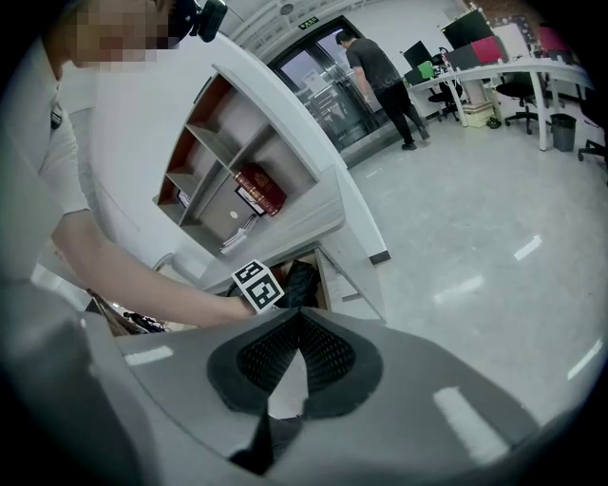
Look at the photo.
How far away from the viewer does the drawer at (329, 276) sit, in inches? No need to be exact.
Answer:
Its depth is about 14 inches.
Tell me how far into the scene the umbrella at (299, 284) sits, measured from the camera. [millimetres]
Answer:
It's about 348 millimetres away.
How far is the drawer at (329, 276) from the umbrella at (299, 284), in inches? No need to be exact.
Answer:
Around 3 inches, point to point.
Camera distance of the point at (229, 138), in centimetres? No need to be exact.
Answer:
About 55 centimetres.
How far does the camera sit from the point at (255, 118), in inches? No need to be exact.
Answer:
The depth is 19 inches.
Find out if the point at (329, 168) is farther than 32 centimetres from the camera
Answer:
yep
